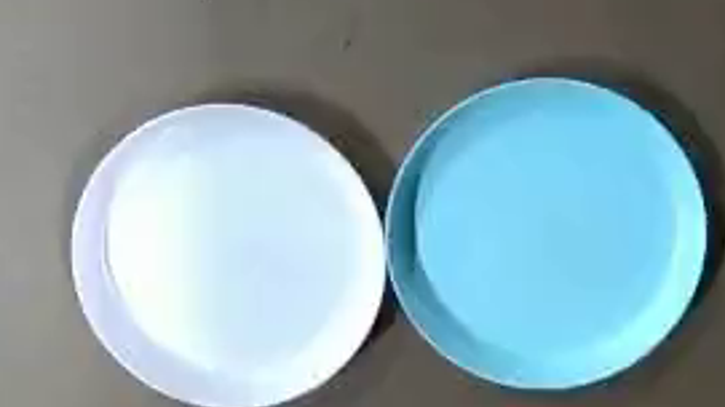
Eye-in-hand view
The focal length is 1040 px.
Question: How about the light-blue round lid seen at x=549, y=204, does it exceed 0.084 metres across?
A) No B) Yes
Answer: B) Yes

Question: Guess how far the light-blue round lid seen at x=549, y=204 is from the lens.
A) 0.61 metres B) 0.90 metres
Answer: A) 0.61 metres

